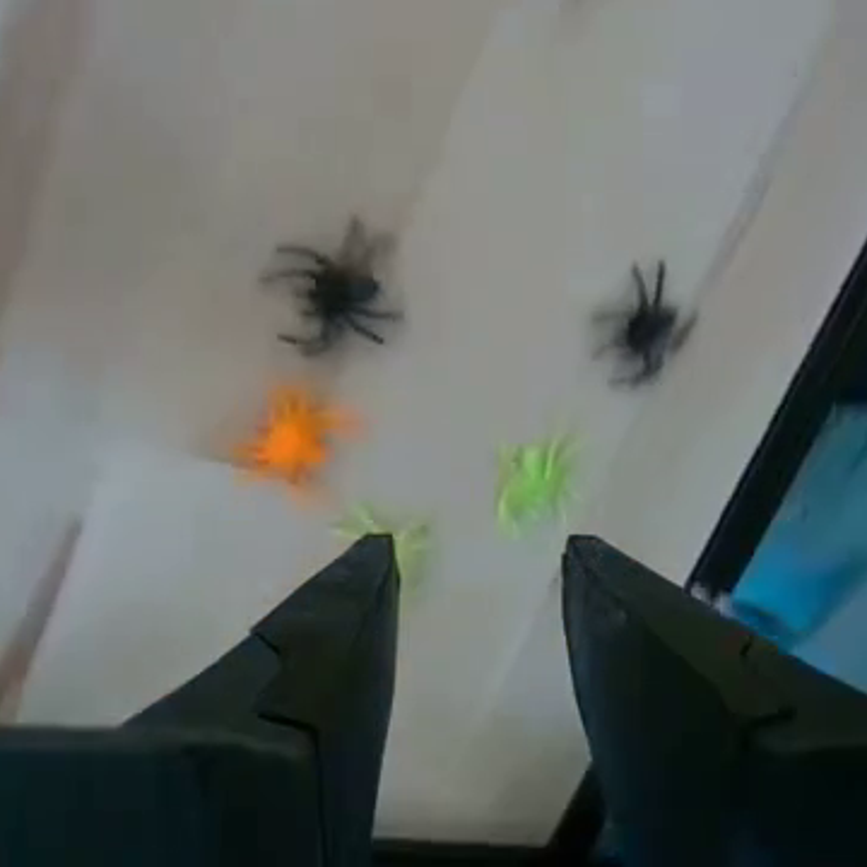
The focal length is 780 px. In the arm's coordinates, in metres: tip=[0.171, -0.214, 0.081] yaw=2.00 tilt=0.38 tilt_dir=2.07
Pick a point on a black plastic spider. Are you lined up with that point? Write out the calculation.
Black plastic spider: at (333, 290)
Going straight down, the gripper lands at: (311, 402)
Error right in the picture ≈ 0.006 m
Error up in the picture ≈ 0.028 m
Picture right, in the arm's axes = (cos(yaw), sin(yaw)) = (cos(2.00), sin(2.00)) = (-0.416, 0.909)
Picture up, in the arm's axes = (-sin(yaw), cos(yaw)) = (-0.909, -0.416)
Move = error right × picture right + error up × picture up = 0.006 × (-0.416, 0.909) + 0.028 × (-0.909, -0.416) = (-0.028, -0.006) m
Goal = tip + move = (0.171, -0.214) + (-0.028, -0.006) = (0.143, -0.220) m
Length of the move = √((-0.028)² + (-0.006)²) = 0.029 m
Lined up (within 0.02 m)? 0.029 ≥ 0.02, so no
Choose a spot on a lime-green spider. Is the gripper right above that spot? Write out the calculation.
Lime-green spider: at (538, 468)
Going straight down, the gripper lands at: (311, 402)
Error right in the picture ≈ 0.068 m
Error up in the picture ≈ -0.028 m
Picture right, in the arm's axes = (cos(yaw), sin(yaw)) = (cos(2.00), sin(2.00)) = (-0.416, 0.909)
Picture up, in the arm's axes = (-sin(yaw), cos(yaw)) = (-0.909, -0.416)
Move = error right × picture right + error up × picture up = 0.068 × (-0.416, 0.909) + (-0.028) × (-0.909, -0.416) = (-0.003, 0.073) m
Goal = tip + move = (0.171, -0.214) + (-0.003, 0.073) = (0.168, -0.141) m
Length of the move = √((-0.003)² + 0.073²) = 0.073 m
Lined up (within 0.02 m)? 0.073 ≥ 0.02, so no
